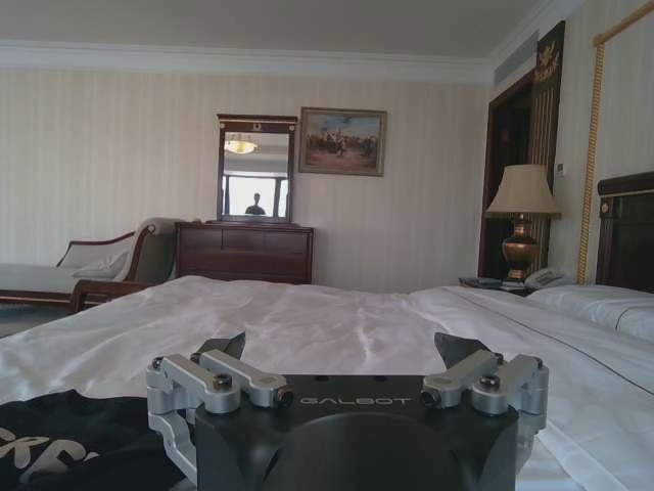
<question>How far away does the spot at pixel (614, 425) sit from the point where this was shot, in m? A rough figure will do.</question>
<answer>~0.51 m</answer>
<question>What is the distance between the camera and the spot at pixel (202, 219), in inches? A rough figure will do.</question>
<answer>~146 in</answer>
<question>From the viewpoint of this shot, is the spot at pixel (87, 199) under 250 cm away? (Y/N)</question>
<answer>N</answer>
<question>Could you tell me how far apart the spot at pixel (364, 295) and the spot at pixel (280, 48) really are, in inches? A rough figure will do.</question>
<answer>~107 in</answer>
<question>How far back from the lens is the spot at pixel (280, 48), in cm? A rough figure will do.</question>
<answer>~353 cm</answer>
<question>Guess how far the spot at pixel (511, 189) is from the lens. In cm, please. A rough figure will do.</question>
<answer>~237 cm</answer>
